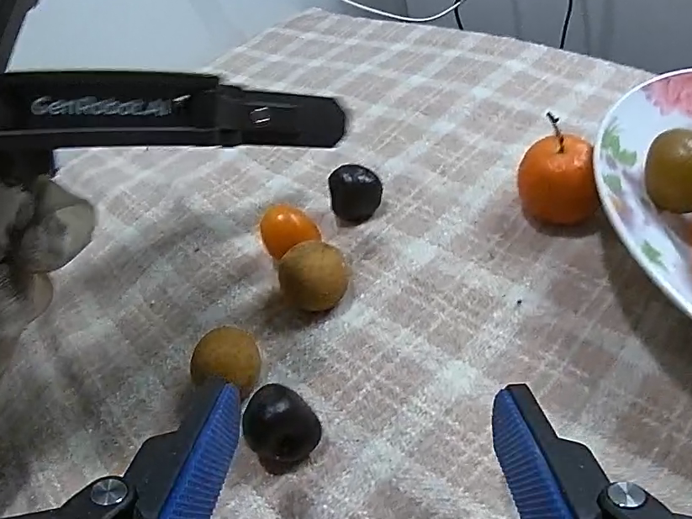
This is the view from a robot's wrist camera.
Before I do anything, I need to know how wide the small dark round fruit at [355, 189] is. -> 2.3 cm
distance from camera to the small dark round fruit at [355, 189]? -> 22.4 cm
